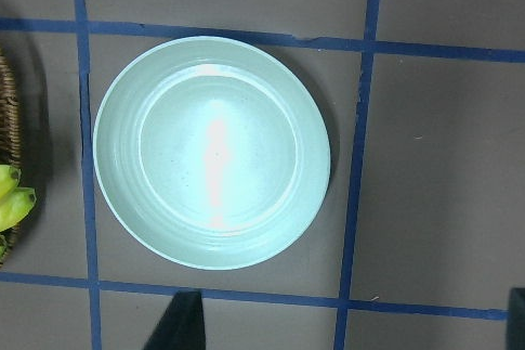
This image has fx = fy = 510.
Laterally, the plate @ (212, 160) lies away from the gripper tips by 4.3 in to the left.
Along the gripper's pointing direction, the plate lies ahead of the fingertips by 10.9 in.
